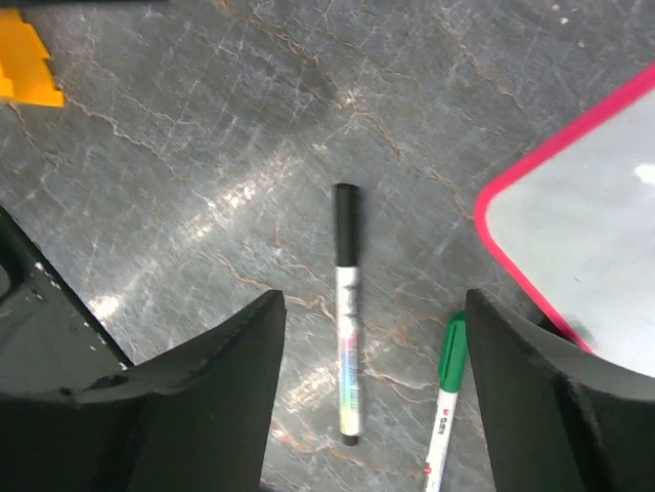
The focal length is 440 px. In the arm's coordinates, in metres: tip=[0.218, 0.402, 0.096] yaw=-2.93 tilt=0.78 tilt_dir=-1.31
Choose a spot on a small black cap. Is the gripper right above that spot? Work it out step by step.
Small black cap: at (348, 231)
Going straight down, the gripper lands at: (387, 263)
Error right in the image ≈ -0.020 m
Error up in the image ≈ 0.017 m
Image right, in the arm's axes = (cos(yaw), sin(yaw)) = (cos(-2.93), sin(-2.93)) = (-0.978, -0.210)
Image up, in the arm's axes = (-sin(yaw), cos(yaw)) = (0.210, -0.978)
Move = error right · image right + error up · image up = -0.020 · (-0.978, -0.210) + 0.017 · (0.210, -0.978) = (0.023, -0.012) m
Target = tip + move = (0.218, 0.402) + (0.023, -0.012) = (0.241, 0.390) m
Distance to move = √(0.023² + (-0.012)²) = 0.026 m
Lined up (within 0.02 m)? 0.026 ≥ 0.02, so no
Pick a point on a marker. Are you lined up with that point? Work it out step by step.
Marker: at (348, 277)
Going straight down, the gripper lands at: (387, 263)
Error right in the image ≈ -0.021 m
Error up in the image ≈ -0.008 m
Image right, in the arm's axes = (cos(yaw), sin(yaw)) = (cos(-2.93), sin(-2.93)) = (-0.978, -0.210)
Image up, in the arm's axes = (-sin(yaw), cos(yaw)) = (0.210, -0.978)
Move = error right · image right + error up · image up = -0.021 · (-0.978, -0.210) + (-0.008) · (0.210, -0.978) = (0.019, 0.012) m
Target = tip + move = (0.218, 0.402) + (0.019, 0.012) = (0.237, 0.414) m
Distance to move = √(0.019² + 0.012²) = 0.022 m
Lined up (within 0.02 m)? 0.022 ≥ 0.02, so no
